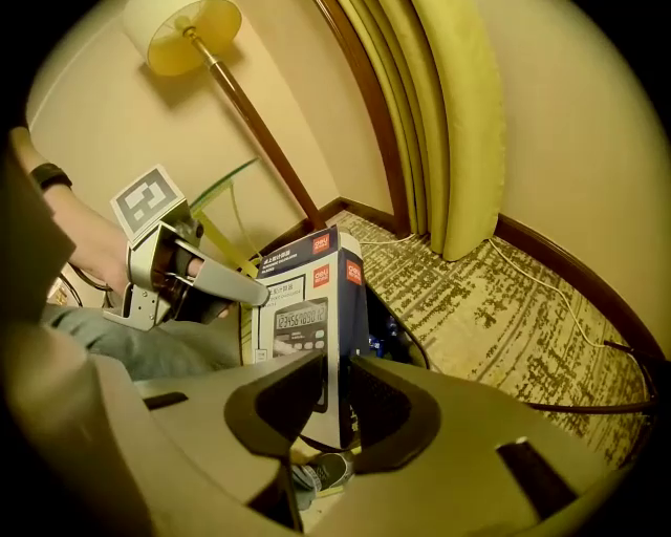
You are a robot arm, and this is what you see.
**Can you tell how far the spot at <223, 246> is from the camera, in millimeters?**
Approx. 420 millimeters.

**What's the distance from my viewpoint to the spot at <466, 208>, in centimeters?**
Approx. 36.3 centimeters.

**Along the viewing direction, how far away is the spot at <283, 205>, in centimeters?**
Approx. 95.6 centimeters.

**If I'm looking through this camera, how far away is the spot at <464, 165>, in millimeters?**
Approx. 276 millimeters.

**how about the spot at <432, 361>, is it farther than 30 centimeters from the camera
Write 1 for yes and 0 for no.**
1

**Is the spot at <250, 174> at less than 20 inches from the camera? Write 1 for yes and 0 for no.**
0

